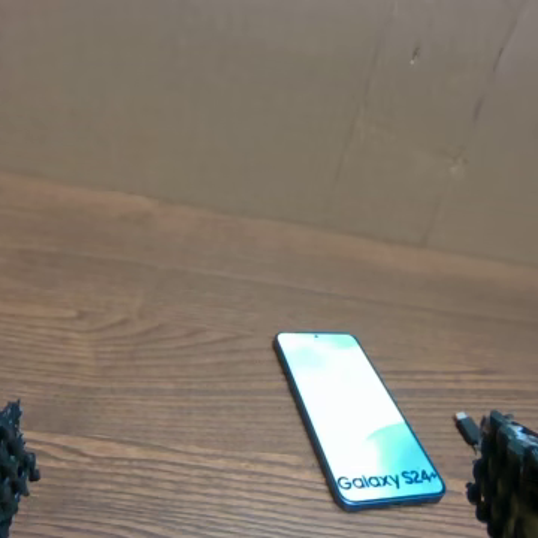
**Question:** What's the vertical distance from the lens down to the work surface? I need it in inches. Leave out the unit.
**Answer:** 9.8

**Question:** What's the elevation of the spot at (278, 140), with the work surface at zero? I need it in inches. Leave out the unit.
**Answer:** 3.9

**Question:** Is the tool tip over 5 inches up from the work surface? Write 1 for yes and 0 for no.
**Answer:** 1.

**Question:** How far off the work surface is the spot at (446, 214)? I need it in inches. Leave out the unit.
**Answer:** 1.9

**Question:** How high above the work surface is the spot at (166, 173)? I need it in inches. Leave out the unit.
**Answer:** 1.2

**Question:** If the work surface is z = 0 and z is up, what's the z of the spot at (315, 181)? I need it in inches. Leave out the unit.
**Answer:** 2.3

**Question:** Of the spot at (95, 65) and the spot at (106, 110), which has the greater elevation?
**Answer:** spot at (95, 65)

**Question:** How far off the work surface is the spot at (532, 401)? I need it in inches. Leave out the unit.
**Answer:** 0.0

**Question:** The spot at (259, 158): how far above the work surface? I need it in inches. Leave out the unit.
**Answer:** 2.8

